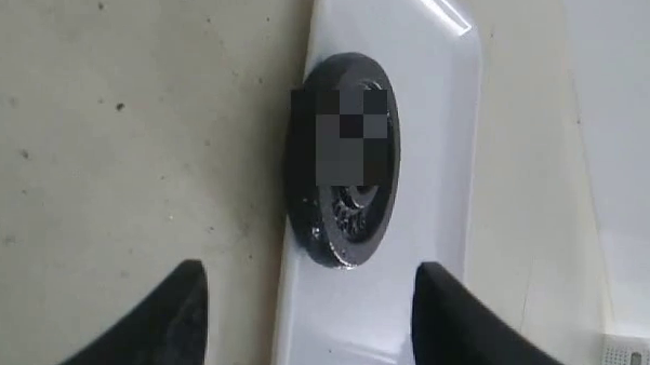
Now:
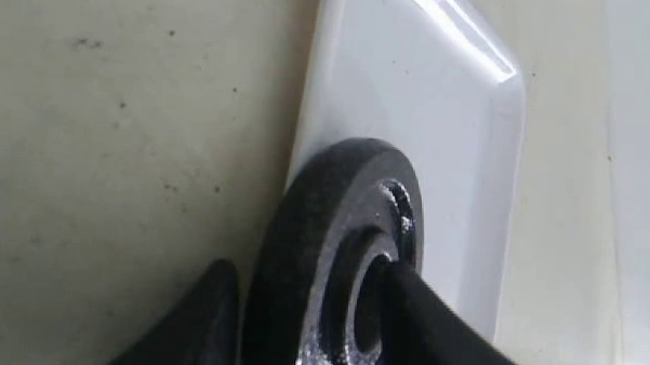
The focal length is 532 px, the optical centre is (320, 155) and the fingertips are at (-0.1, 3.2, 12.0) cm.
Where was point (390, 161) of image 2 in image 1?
[368, 67]
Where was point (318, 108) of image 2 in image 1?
[320, 33]
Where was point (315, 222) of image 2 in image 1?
[320, 101]
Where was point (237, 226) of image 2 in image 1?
[274, 106]
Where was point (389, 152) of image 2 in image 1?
[367, 61]
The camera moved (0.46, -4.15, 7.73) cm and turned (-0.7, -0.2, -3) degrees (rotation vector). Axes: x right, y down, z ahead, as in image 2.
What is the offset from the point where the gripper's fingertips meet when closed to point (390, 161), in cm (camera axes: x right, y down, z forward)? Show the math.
Same point in image 1: (368, 67)
Lens distortion: small
Without the rotation = (368, 67) rotated by (0.7, 0.2, 3) degrees = (375, 63)
Shift in y = 63 − 161 = -98 px
Pixels from centre = 63 − 155 = -92 px
Depth = (focal length × move down − pixels from centre × move ahead) / shift = (532 × (-4.15) − (-92) × 7.73) / (-98) = (-2207.8 − (-711.16)) / (-98) = -1496.64 / (-98) = 15.3 cm
Right of the camera = (x − centre x) × depth / focal length = (390 − 320) × 15.3 / 532 = 2.0 cm
Down from the camera = (y − centre y) × depth / focal length = (161 − 155) × 15.3 / 532 = 0.2 cm
Offset = (right, down, depth) − fingertips = (2.0, 0.2, 15.3) − (-0.1, 3.2, 12.0) = (2.1, -3.0, 3.3) cm
Between the fingers? no
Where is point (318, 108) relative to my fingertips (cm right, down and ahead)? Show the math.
Same point in image 1: (320, 33)
Lens distortion: small
Without the rotation = (320, 33) rotated by (0.7, 0.2, 3) degrees = (328, 26)
Shift in y = 26 − 108 = -82 px
Pixels from centre = 26 − 155 = -129 px
Depth = (focal length × move down − pixels from centre × move ahead) / shift = (532 × (-4.15) − (-129) × 7.73) / (-82) = (-2207.8 − (-997.17)) / (-82) = -1210.63 / (-82) = 14.8 cm
Right of the camera = (x − centre x) × depth / focal length = (318 − 320) × 14.8 / 532 = -0.1 cm
Down from the camera = (y − centre y) × depth / focal length = (108 − 155) × 14.8 / 532 = -1.3 cm
Offset = (right, down, depth) − fingertips = (-0.1, -1.3, 14.8) − (-0.1, 3.2, 12.0) = (0.0, -4.5, 2.8) cm
Between the fingers? no
